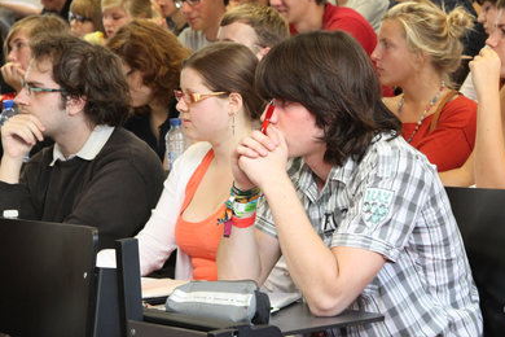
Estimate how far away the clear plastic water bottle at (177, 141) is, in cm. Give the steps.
Edge pixels: (172, 118), (170, 169)
Real span ≈ 19.2 cm
Apparent span = √((172 − 170)² + (169 − 118)²) = 51 px
Focal length ≈ 1750 px
Distance from the camera = focal length × real span ÷ apparent span = 1750 × 19.2 ÷ 51 = 658.8 cm
